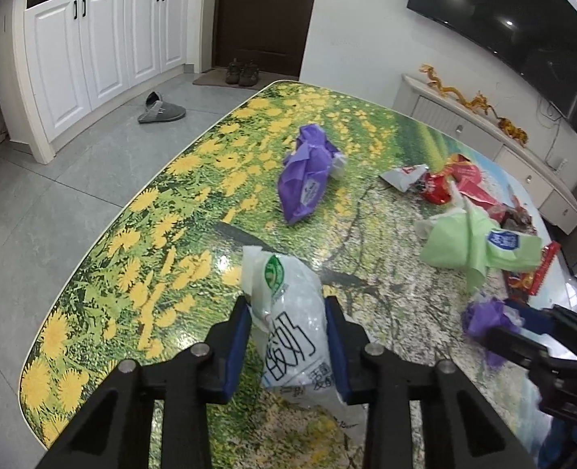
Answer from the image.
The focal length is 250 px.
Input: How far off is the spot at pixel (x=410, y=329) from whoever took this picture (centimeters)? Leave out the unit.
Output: 14.6
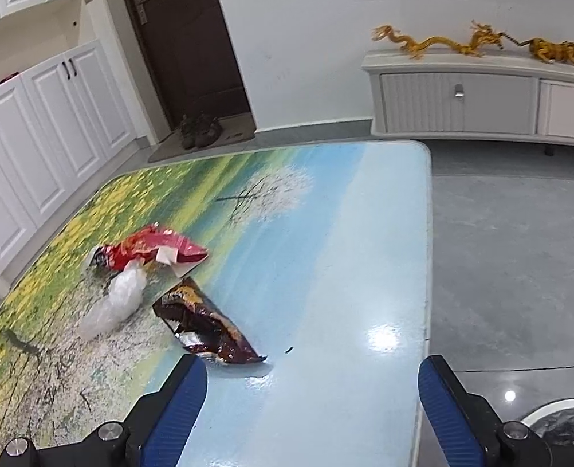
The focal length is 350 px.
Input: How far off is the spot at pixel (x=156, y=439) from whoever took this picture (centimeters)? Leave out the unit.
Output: 6.9
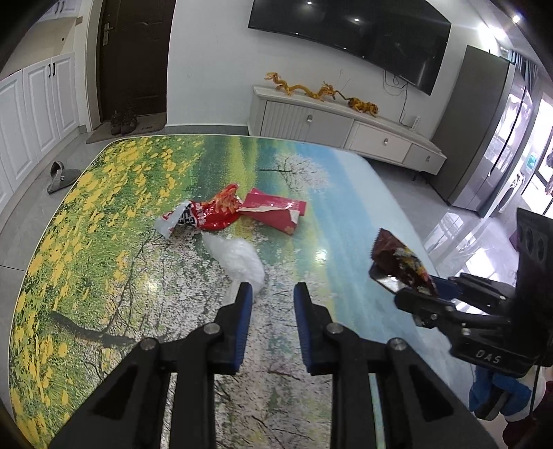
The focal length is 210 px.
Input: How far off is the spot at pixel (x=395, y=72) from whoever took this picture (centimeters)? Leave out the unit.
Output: 105.8
